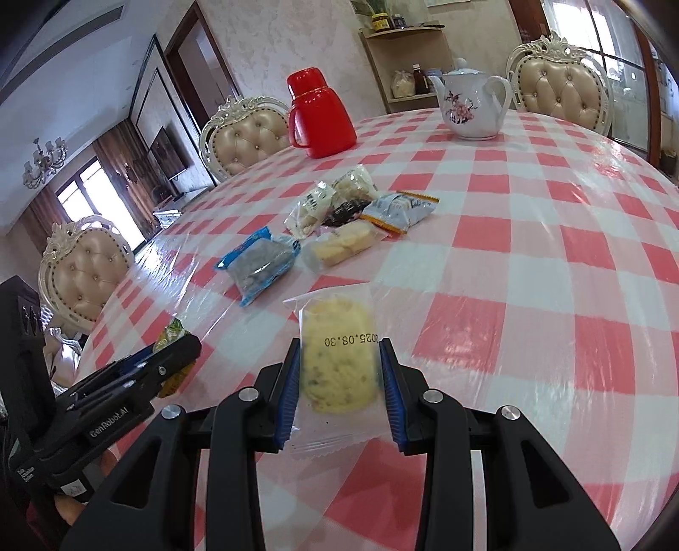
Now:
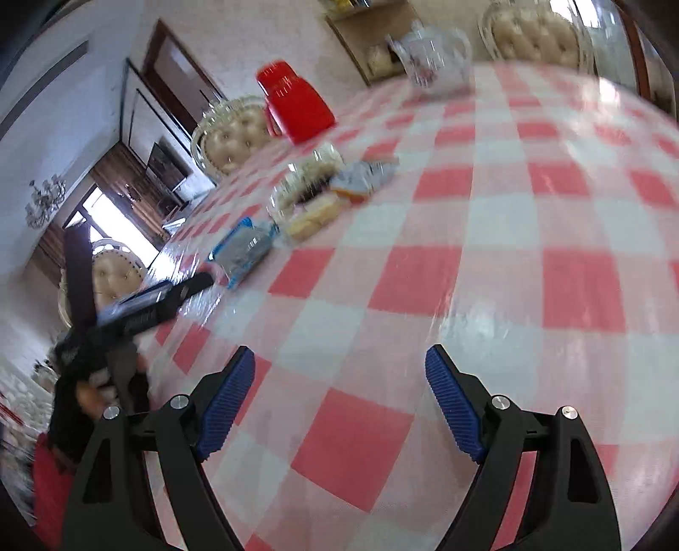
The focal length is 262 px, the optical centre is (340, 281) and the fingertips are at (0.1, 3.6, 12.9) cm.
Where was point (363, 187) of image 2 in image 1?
[403, 222]
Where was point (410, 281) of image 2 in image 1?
[455, 332]
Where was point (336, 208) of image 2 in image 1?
[371, 239]
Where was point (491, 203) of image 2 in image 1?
[529, 262]
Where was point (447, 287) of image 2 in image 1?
[493, 343]
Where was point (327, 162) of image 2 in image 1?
[360, 186]
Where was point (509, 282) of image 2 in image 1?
[547, 345]
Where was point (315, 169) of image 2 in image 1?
[347, 191]
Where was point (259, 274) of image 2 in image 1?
[276, 295]
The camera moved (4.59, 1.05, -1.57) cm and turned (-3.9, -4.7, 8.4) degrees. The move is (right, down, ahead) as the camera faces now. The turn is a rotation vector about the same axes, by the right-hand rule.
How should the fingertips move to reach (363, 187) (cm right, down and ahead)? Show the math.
Match in image 1: (403, 222)
Lens distortion: small
Without the rotation = (403, 222) rotated by (3.9, 4.7, -8.4) degrees = (417, 191)
Parallax in x = 417 - 363 = 54 px
Pixels from centre = 417 - 340 = 77 px
Depth = (focal length · move right - pixels from centre · move ahead) / parallax = (262 · 4.59 - 77 · (-1.57)) / 54 = (1202.58 - (-120.89)) / 54 = 1323.47 / 54 = 24.5 cm
Right of the camera ≈ 2.3 cm
Down from the camera ≈ -9.2 cm
From the fingertips = (right, down, depth) - fingertips = (2.3, -9.2, 24.5) - (0.1, 3.6, 12.9) = (2.2, -12.8, 11.6) cm
Between the fingers? no
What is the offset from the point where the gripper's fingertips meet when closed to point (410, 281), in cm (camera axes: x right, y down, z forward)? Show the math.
Match in image 1: (455, 332)
Lens distortion: too large to triangulate
Estimated depth ≈ 16.8 cm
Right of the camera = (x - centre x) · depth / focal length = (410 - 340) · 16.8 / 262 = 4.5 cm
Down from the camera = (y - centre y) · depth / focal length = (281 - 281) · 16.8 / 262 = 0.0 cm
From the fingertips = (right, down, depth) - fingertips = (4.5, 0.0, 16.8) - (0.1, 3.6, 12.9) = (4.4, -3.6, 3.9) cm
Between the fingers? no
